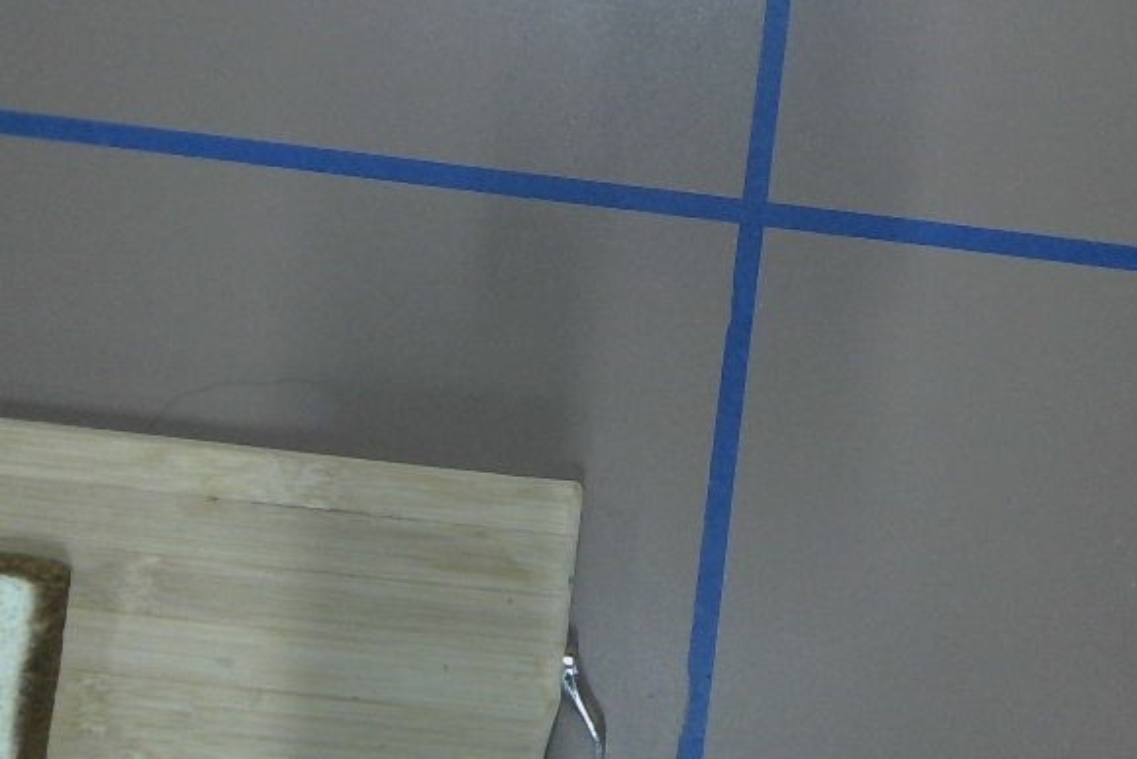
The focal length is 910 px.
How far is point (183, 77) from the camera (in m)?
0.380
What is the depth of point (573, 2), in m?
0.384
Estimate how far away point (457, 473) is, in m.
0.344
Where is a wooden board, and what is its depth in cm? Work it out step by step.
Position in the image: (277, 603)
Edges: (70, 593), (561, 647)
Apparent span = sqrt((561 - 70)**2 + (647 - 593)**2) = 494 px
True span ~ 18.7 cm
Depth = focal length * true span / apparent span = 910 * 18.7 / 494 = 34.4 cm
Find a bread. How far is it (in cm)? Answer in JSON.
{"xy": [32, 583], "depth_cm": 33.1}
